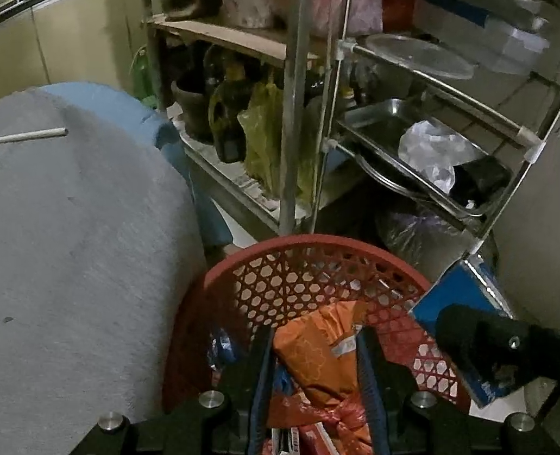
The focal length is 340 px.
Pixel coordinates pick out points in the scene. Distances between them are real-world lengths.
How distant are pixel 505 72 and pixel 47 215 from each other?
2.305 ft

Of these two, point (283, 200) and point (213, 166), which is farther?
point (213, 166)

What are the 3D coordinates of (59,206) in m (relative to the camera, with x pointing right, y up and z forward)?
(-0.204, 0.023, 0.258)

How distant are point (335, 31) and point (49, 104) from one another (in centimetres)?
45.0

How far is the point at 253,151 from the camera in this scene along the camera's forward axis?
0.78 m

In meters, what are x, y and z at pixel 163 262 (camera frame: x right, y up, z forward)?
(-0.081, -0.023, 0.221)

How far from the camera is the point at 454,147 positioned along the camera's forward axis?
52.8 centimetres

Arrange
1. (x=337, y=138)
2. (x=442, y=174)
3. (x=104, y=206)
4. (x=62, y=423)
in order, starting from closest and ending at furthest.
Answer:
(x=62, y=423) → (x=104, y=206) → (x=442, y=174) → (x=337, y=138)

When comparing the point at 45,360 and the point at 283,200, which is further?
the point at 283,200

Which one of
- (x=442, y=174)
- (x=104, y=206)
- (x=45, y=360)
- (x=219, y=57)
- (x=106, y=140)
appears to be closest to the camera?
(x=45, y=360)

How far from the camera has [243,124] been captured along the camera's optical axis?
26.62 inches

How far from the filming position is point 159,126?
319mm

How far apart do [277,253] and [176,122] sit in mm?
951

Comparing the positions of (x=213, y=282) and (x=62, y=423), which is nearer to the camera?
(x=62, y=423)

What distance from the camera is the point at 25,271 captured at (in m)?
0.21

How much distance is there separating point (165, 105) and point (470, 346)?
118.0 cm

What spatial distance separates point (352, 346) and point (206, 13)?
92.7 centimetres

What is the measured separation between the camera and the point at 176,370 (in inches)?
8.56

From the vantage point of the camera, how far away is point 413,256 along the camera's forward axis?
0.64 metres

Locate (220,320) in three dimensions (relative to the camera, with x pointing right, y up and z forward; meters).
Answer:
(-0.053, -0.080, 0.281)

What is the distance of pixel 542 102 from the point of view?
0.51 metres

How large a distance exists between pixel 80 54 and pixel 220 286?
150.1cm

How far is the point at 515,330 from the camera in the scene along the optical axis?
103 mm
